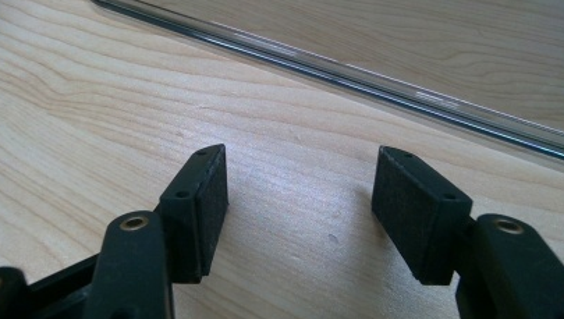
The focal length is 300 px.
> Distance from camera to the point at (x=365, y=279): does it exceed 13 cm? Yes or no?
No
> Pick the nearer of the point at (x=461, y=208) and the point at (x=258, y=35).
The point at (x=461, y=208)
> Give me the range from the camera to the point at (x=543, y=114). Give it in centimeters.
~12.6 cm
